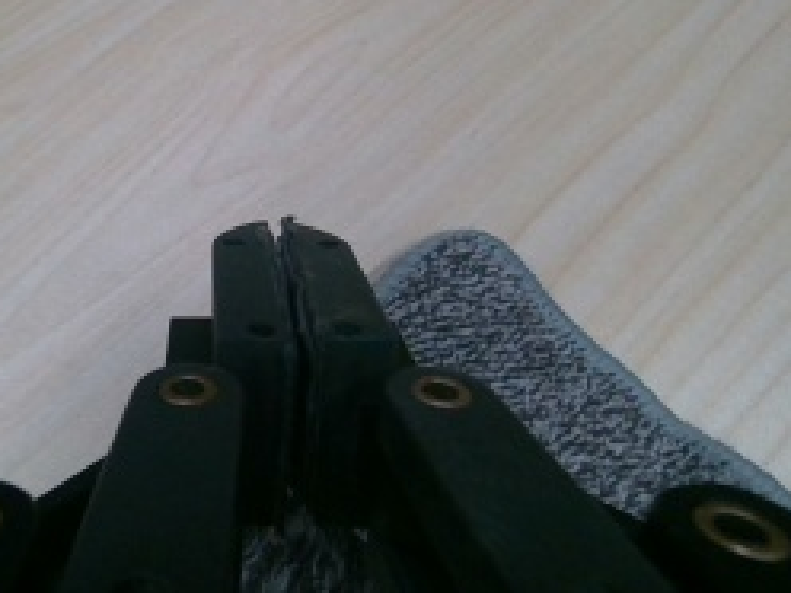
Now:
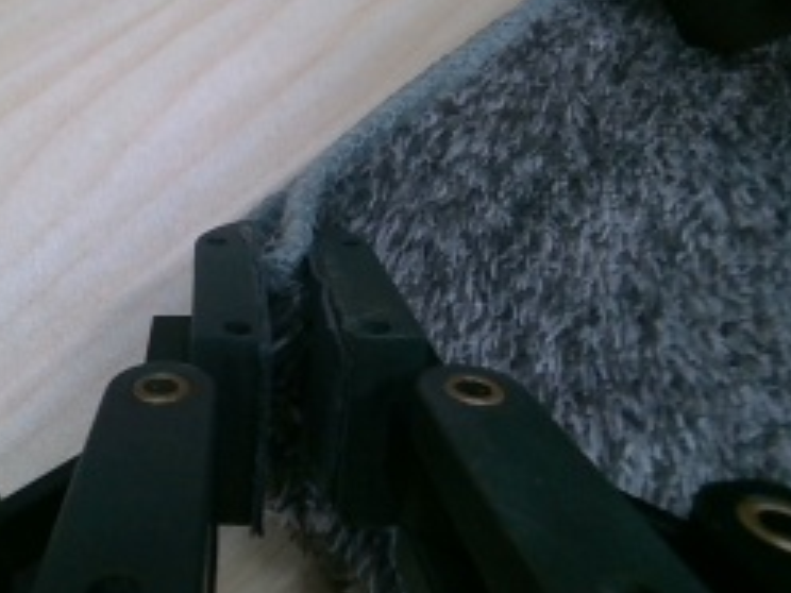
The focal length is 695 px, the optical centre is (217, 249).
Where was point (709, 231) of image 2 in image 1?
out of view
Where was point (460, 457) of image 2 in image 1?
on the gripper
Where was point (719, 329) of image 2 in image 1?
out of view
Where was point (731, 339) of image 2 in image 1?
out of view
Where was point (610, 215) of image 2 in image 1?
out of view
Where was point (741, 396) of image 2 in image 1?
out of view
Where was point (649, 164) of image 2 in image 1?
out of view
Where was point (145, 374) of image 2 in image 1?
on the gripper
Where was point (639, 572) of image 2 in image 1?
on the gripper
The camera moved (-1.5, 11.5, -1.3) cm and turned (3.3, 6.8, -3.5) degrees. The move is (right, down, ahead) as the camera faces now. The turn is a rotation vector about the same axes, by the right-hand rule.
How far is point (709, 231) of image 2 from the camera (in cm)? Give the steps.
Same point in image 1: out of view, so can't triangulate
Estimated depth ≈ 11.1 cm
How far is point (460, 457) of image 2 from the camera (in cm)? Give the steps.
Same point in image 1: it moves with the camera, so can't triangulate
Estimated depth ≈ 6.0 cm
